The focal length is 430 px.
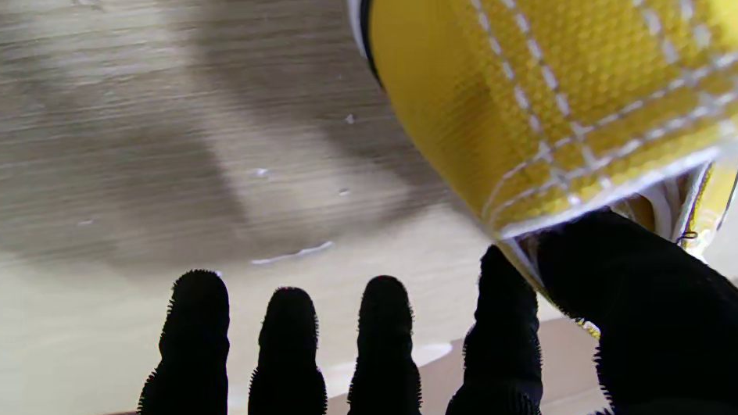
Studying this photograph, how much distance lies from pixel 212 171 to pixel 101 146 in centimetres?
3.1

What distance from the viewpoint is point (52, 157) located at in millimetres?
125

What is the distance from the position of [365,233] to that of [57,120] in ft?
0.386

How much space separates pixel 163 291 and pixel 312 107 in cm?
13.3

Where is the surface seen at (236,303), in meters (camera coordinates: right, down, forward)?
(-0.070, 0.051, 0.233)

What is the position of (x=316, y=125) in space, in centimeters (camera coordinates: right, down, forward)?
(-1.6, -2.5, 13.1)

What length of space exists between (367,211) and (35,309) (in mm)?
156

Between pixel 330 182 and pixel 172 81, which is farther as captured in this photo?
pixel 330 182

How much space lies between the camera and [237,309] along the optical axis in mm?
241

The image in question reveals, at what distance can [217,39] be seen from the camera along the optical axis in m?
0.102

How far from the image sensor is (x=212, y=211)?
16.0cm

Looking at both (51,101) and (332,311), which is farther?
(332,311)

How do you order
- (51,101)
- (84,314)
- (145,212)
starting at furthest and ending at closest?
(84,314) → (145,212) → (51,101)

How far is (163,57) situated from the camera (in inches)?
4.10

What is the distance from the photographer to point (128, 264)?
18.0 cm

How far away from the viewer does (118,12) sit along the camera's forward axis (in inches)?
3.68

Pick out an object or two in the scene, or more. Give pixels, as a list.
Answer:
- shoe (567,57)

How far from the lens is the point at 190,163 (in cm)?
13.6
